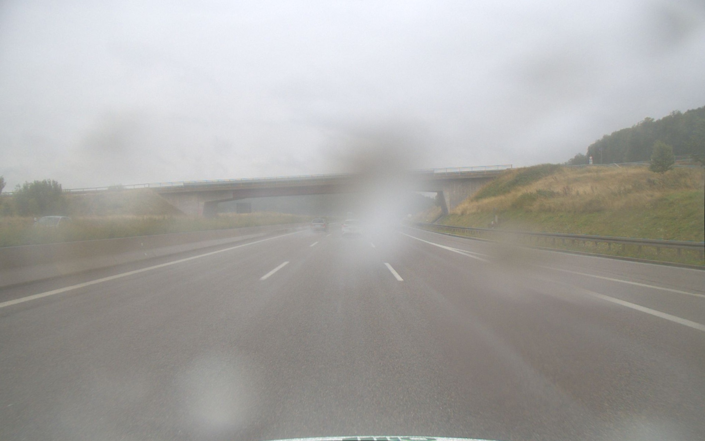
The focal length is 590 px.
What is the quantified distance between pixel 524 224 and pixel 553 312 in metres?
41.3

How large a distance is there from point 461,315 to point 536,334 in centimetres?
178

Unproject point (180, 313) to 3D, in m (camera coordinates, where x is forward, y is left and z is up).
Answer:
(9.43, 2.84, -1.46)

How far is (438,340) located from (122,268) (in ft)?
41.5

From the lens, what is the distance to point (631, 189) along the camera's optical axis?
133ft

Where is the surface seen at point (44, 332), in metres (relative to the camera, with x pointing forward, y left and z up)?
(7.88, 4.16, -1.46)

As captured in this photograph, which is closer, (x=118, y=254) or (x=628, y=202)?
(x=118, y=254)

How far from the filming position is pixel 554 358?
21.5 feet

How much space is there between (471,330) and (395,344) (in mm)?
1473

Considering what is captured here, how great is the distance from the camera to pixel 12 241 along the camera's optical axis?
42.6ft

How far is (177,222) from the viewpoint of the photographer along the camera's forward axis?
2803 cm

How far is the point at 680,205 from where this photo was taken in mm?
31673

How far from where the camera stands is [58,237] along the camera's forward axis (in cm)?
1502

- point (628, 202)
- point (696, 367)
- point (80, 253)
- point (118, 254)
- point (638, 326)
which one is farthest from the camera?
point (628, 202)

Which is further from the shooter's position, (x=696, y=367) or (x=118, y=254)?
(x=118, y=254)

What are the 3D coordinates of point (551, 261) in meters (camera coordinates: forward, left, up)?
(22.63, -7.38, -1.61)

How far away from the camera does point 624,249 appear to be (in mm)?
27844

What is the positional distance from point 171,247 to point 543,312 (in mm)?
17327

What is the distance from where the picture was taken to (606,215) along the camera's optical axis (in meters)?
37.7

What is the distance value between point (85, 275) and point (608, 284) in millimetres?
13136

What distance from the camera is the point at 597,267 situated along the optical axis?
19449 millimetres

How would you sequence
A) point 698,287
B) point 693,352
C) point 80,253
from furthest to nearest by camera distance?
point 80,253
point 698,287
point 693,352

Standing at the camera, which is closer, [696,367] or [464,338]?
[696,367]
